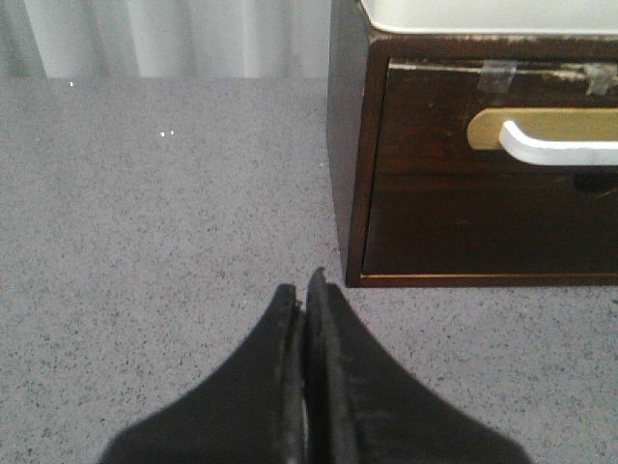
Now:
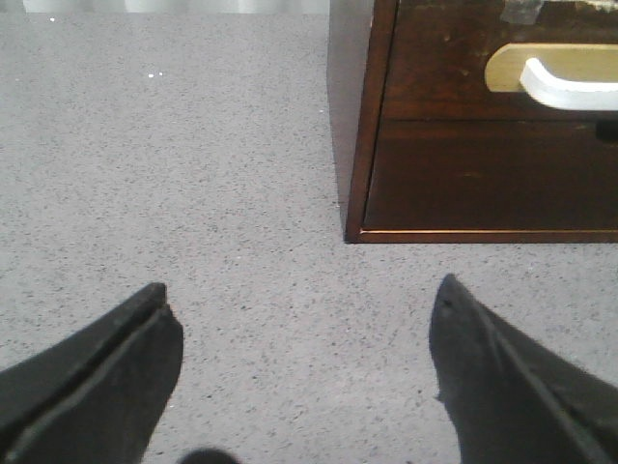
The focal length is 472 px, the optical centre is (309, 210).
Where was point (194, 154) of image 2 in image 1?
[203, 205]
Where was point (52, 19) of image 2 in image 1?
[71, 84]
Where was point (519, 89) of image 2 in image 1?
[499, 147]
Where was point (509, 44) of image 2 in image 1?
[486, 110]
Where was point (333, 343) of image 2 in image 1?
hidden
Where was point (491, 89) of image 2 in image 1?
[473, 147]
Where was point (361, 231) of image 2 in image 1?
[361, 275]
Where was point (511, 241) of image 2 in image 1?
[502, 286]
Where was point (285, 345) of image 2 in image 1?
hidden
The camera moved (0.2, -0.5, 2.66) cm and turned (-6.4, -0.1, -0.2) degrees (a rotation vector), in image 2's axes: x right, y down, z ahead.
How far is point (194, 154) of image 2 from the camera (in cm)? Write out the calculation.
In image 1: (203, 205)
Lens distortion: small
Without the rotation = (203, 205) rotated by (6.4, 0.1, 0.2) degrees = (203, 152)
Shift in x = 203 − 194 = 9 px, too small to triangulate
Estimated depth ≈ 44.9 cm
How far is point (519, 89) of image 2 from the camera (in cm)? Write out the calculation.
In image 1: (499, 147)
Lens distortion: small
Without the rotation = (499, 147) rotated by (6.4, 0.1, 0.2) degrees = (504, 93)
Shift in x = 504 − 519 = -15 px
Pixels from centre = 504 − 309 = 195 px
Depth = (focal length × move right − pixels from centre × move ahead) ÷ shift = (472 × 0.2 − 195 × 2.66) ÷ (-15) = (94.4 − 518.7) ÷ (-15) = -424.3 ÷ (-15) = 28.3 cm
